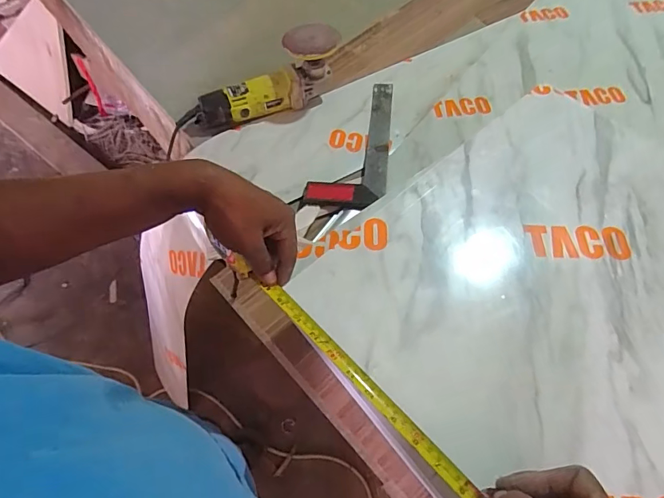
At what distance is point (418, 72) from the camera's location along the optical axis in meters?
0.898

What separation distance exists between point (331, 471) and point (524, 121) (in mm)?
1064

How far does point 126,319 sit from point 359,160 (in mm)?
1147

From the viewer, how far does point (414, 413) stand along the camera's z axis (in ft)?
1.307

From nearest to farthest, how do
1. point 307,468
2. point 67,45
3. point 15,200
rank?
point 15,200, point 307,468, point 67,45

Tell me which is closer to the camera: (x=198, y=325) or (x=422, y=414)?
(x=422, y=414)

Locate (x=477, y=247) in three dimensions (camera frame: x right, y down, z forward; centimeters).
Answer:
(16.3, -0.2, 49.5)

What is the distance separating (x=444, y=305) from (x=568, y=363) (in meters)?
0.127

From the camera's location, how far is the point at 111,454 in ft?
0.847

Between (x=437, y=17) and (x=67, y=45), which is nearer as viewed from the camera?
(x=437, y=17)

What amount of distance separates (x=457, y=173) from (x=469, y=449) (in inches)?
12.44

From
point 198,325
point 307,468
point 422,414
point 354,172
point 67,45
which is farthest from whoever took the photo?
point 67,45

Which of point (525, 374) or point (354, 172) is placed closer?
point (525, 374)

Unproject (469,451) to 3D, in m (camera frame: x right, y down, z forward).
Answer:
(0.117, 0.173, 0.379)

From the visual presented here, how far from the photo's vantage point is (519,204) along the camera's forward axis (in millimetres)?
528

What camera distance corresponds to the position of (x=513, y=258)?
487 millimetres

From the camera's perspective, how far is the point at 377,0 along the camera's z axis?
3.605 feet

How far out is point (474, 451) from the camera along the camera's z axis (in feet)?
1.241

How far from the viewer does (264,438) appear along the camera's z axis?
128.9 centimetres

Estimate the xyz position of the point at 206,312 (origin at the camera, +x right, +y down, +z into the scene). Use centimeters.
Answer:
(-40.1, 20.4, 142.2)

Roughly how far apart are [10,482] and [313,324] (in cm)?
27.5

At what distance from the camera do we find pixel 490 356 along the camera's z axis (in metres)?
0.425

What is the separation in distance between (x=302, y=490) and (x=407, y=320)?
3.309ft
